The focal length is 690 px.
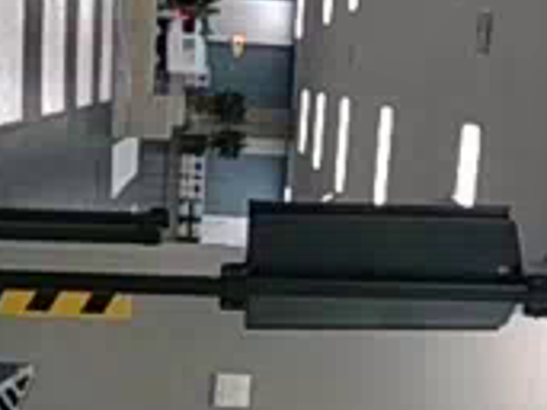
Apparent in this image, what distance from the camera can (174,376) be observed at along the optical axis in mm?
2442

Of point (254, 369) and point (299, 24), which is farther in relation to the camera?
point (299, 24)

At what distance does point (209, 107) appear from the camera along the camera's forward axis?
35.255 ft

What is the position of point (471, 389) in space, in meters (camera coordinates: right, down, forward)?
(0.722, 0.669, 2.538)

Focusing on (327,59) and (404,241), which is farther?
(327,59)

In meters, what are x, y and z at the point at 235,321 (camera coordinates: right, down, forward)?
(-0.132, 0.403, 2.427)

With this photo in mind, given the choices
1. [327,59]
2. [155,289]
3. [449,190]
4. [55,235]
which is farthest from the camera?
[327,59]

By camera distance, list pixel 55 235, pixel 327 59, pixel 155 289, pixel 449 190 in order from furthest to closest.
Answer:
pixel 327 59
pixel 449 190
pixel 55 235
pixel 155 289

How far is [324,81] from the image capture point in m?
9.895

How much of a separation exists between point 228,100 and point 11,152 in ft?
24.652

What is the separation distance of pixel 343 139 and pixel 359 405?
20.756 ft

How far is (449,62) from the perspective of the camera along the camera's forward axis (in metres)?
4.861

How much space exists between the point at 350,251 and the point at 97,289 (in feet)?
2.031

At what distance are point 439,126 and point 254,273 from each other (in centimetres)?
365.1

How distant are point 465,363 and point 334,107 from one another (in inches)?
271.90

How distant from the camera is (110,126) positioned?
6150 millimetres

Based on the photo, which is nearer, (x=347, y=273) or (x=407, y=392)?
(x=347, y=273)

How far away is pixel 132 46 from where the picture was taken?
6.573m

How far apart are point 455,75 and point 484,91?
55.6 cm

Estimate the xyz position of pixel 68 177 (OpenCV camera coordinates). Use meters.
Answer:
(-1.376, -0.187, 4.684)

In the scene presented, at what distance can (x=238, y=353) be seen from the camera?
2.447 metres

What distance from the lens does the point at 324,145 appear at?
9.603 meters

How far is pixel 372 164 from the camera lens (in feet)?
23.271
